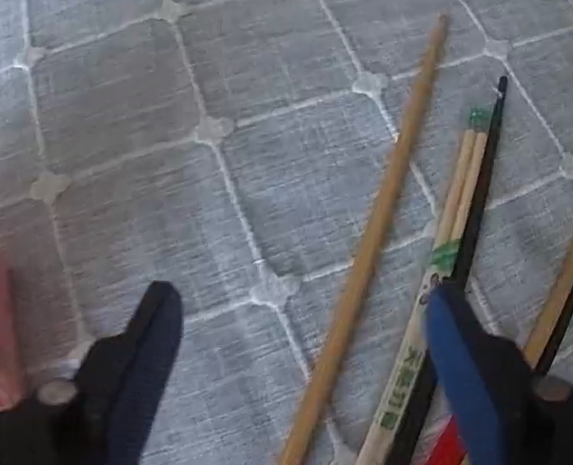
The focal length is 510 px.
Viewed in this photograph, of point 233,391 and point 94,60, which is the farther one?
point 94,60

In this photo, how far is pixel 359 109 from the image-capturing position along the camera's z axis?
0.212 meters

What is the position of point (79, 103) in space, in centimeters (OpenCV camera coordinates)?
(-9.3, -5.5, 20.6)

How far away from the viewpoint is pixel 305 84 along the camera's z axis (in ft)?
0.704

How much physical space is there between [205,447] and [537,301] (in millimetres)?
140

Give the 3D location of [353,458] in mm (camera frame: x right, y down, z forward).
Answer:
(23, 82, 168)

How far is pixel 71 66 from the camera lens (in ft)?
0.693

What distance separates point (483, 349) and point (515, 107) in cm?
16.6

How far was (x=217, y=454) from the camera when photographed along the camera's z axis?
16.7cm

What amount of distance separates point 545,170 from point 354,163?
0.088 metres

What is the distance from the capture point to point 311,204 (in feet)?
0.648

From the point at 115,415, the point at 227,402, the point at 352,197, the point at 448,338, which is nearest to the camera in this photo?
the point at 115,415

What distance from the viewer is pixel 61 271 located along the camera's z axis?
7.25 inches

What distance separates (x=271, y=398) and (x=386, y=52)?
160mm

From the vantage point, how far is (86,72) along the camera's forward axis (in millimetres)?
211

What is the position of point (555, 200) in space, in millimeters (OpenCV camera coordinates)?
(118, -12, 201)

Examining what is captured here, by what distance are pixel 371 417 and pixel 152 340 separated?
0.103 meters

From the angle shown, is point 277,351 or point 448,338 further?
point 277,351

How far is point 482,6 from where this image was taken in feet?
0.765

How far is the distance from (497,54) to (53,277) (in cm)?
22.7

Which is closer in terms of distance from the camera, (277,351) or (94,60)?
(277,351)

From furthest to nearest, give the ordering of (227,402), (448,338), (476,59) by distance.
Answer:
1. (476,59)
2. (227,402)
3. (448,338)

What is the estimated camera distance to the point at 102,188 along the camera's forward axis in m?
0.195
